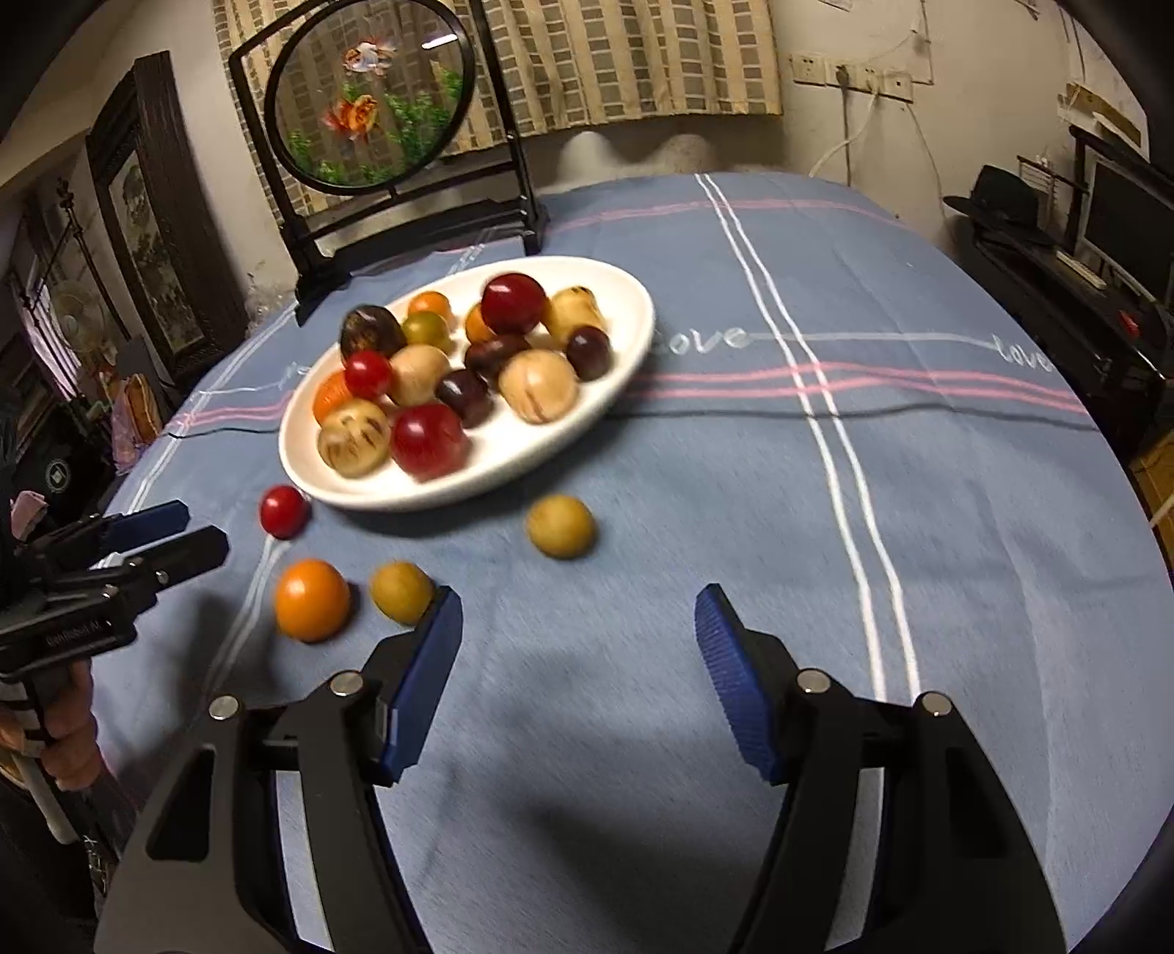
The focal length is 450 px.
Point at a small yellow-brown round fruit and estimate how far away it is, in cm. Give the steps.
Position in the image: (560, 525)
Endpoints: (526, 527), (596, 527)
Apparent size = 596 - 526 = 70 px
Actual size ≈ 2.8 cm
Distance from the camera = focal length × actual size / apparent size = 450 × 2.8 / 70 = 18.0 cm
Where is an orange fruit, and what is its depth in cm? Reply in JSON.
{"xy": [312, 601], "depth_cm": 16.3}
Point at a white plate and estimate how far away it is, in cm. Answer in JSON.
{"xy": [507, 432], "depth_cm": 24.0}
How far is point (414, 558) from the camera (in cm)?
20.2
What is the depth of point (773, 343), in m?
0.244
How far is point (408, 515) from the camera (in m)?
0.221
